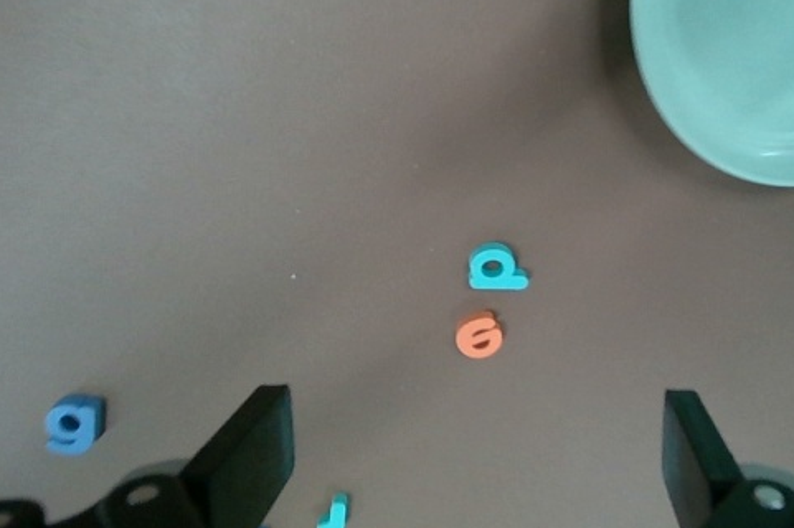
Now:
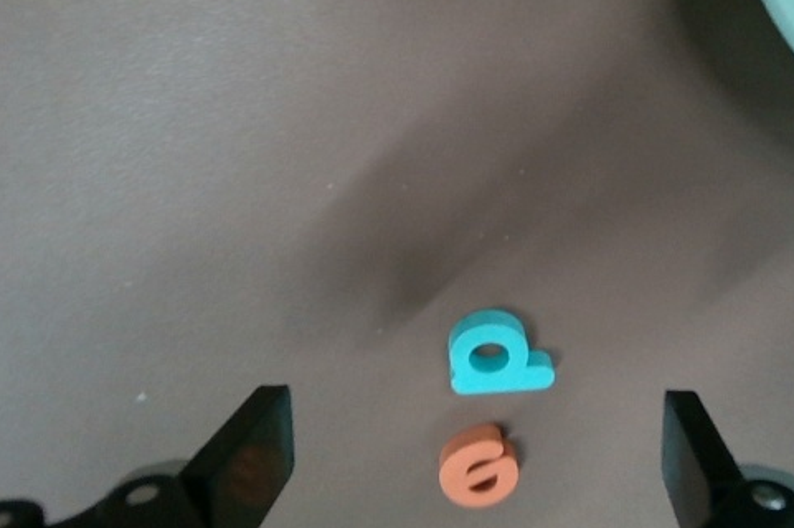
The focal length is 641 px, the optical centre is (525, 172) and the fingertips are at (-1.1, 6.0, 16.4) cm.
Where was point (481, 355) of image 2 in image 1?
[488, 267]
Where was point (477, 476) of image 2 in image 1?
[478, 338]
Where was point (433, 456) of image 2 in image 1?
[453, 324]
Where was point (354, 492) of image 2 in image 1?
[405, 343]
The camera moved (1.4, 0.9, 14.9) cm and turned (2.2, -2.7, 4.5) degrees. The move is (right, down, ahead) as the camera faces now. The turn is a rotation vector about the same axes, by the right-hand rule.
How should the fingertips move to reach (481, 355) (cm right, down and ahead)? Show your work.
Same point in image 1: (488, 267)
Lens distortion: small
Corrected for the turn = (488, 267) rotated by (-2.2, 2.7, -4.5) degrees = (527, 294)
Parallax in y = 294 - 355 = -61 px
Pixels from centre = 294 - 172 = 122 px
Depth = (focal length * move down - pixels from centre * move ahead) / parallax = (641 * 0.9 - 122 * 14.9) / (-61) = (576.9 - 1817.8) / (-61) = -1240.9 / (-61) = 20.3 cm
Right of the camera = (x - centre x) * depth / focal length = (481 - 525) * 20.3 / 641 = -1.4 cm
Down from the camera = (y - centre y) * depth / focal length = (355 - 172) * 20.3 / 641 = 5.8 cm
From the fingertips = (right, down, depth) - fingertips = (-1.4, 5.8, 20.3) - (-1.1, 6.0, 16.4) = (-0.3, -0.2, 3.9) cm
Between the fingers? no
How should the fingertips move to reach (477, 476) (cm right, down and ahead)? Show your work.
Same point in image 1: (478, 338)
Lens distortion: small
Corrected for the turn = (478, 338) rotated by (-2.2, 2.7, -4.5) degrees = (522, 366)
Parallax in y = 366 - 476 = -110 px
Pixels from centre = 366 - 172 = 194 px
Depth = (focal length * move down - pixels from centre * move ahead) / parallax = (641 * 0.9 - 194 * 14.9) / (-110) = (576.9 - 2890.6) / (-110) = -2313.7 / (-110) = 21.0 cm
Right of the camera = (x - centre x) * depth / focal length = (477 - 525) * 21.0 / 641 = -1.6 cm
Down from the camera = (y - centre y) * depth / focal length = (476 - 172) * 21.0 / 641 = 10.0 cm
From the fingertips = (right, down, depth) - fingertips = (-1.6, 10.0, 21.0) - (-1.1, 6.0, 16.4) = (-0.5, 4.0, 4.6) cm
Between the fingers? no
